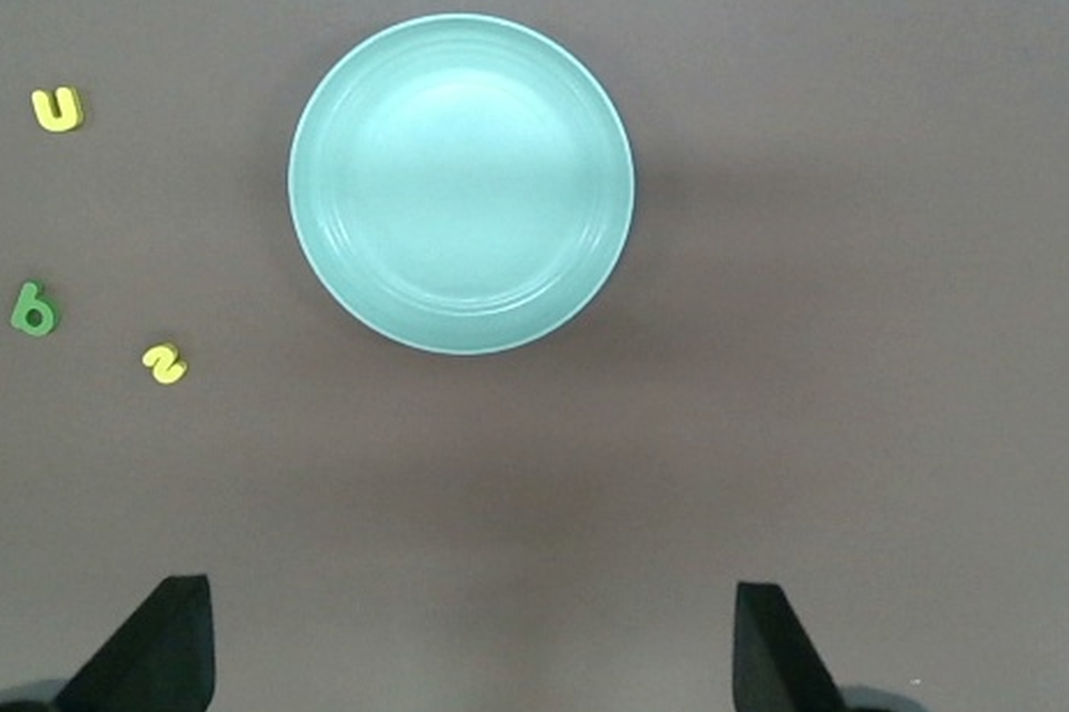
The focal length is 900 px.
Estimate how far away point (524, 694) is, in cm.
63.6
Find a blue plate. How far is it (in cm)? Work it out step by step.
Pixel: (461, 169)
Endpoints: (340, 62), (583, 305)
Apparent size = sqrt((583 - 340)**2 + (305 - 62)**2) = 344 px
Actual size ~ 19.7 cm
Depth = focal length * actual size / apparent size = 900 * 19.7 / 344 = 51.5 cm
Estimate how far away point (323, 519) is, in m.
0.599
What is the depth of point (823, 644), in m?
0.630
